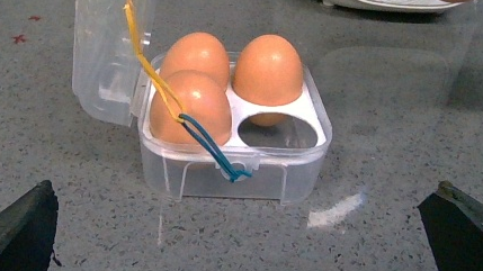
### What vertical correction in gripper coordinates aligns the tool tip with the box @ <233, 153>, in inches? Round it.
down 2

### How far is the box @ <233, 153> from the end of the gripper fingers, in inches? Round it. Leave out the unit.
4

